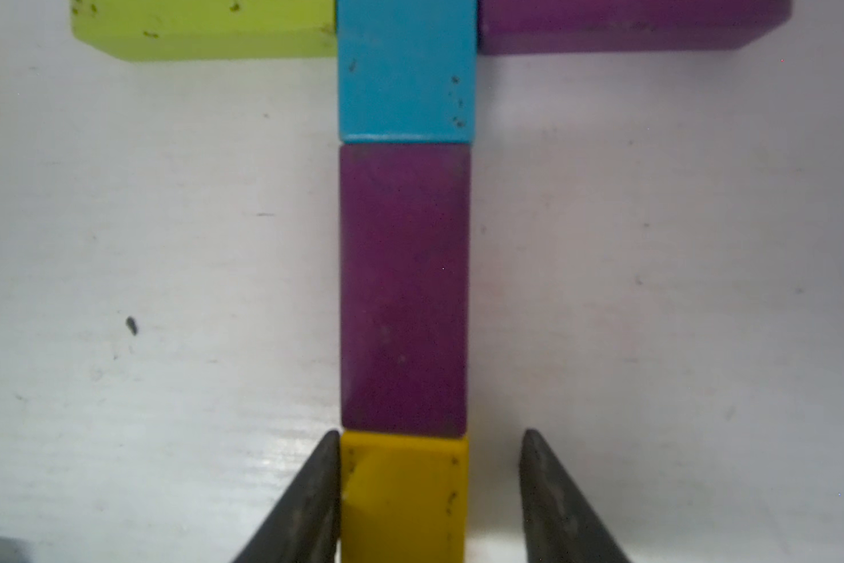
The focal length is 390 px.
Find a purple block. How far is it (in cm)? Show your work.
Pixel: (403, 184)
Edges: (341, 289), (467, 290)
Size in pixels = sqrt((467 - 341)^2 + (290 - 289)^2) = 126 px
True size: about 2.7 cm
Distance from the camera = focal length * true size / size in pixels = 390 * 2.7 / 126 = 8.4 cm
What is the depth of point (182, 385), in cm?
10.2
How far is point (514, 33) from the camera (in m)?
0.079
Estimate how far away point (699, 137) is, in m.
0.087
